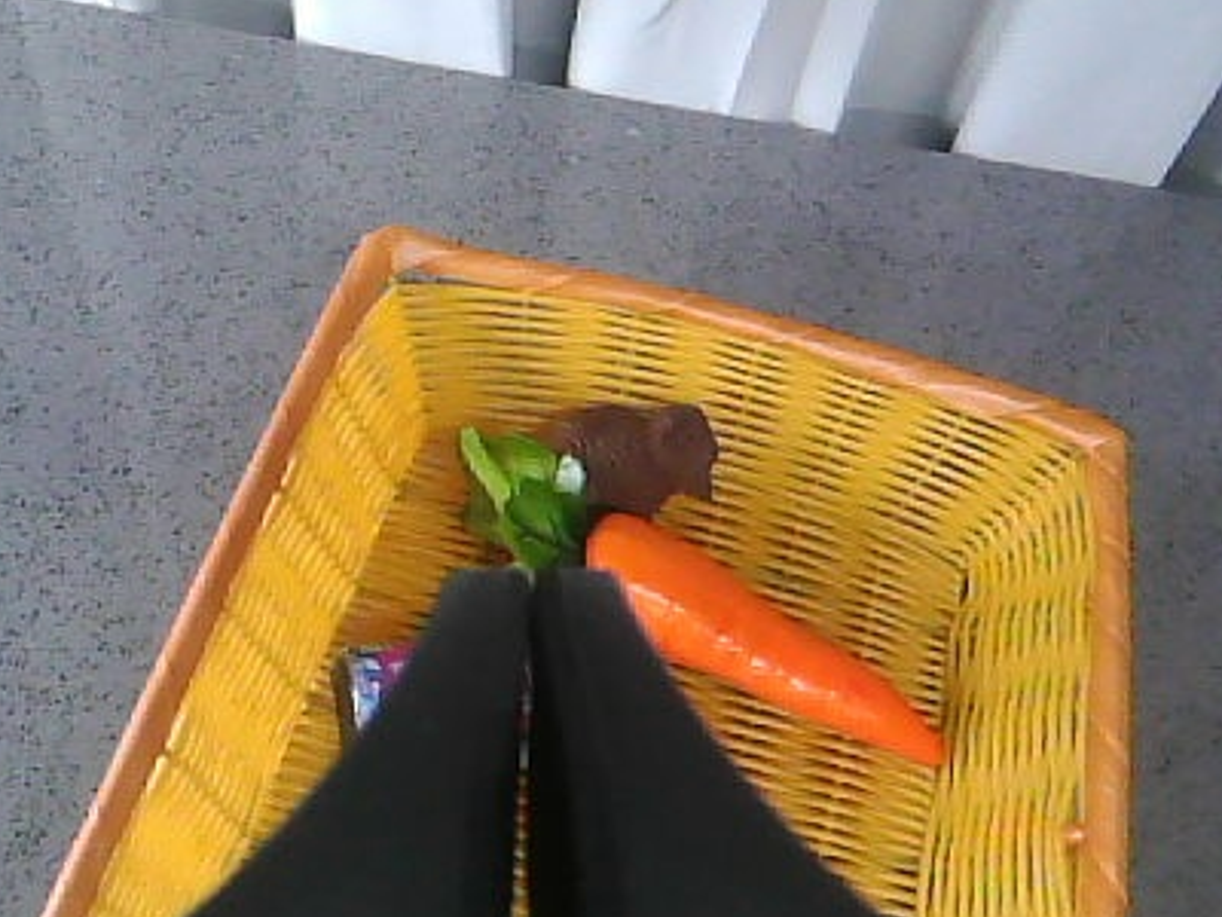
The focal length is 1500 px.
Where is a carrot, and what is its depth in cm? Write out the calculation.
Pixel: (710, 625)
Opposite edges: (589, 538), (898, 753)
Size in pixels = sqrt((898 - 589)**2 + (753 - 538)**2) = 376 px
True size ~ 12.5 cm
Distance = focal length * true size / size in pixels = 1500 * 12.5 / 376 = 49.9 cm
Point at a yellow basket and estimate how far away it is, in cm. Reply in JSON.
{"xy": [927, 508], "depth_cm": 55.6}
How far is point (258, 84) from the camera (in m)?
0.69
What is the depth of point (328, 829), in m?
0.08
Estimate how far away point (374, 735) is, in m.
0.09
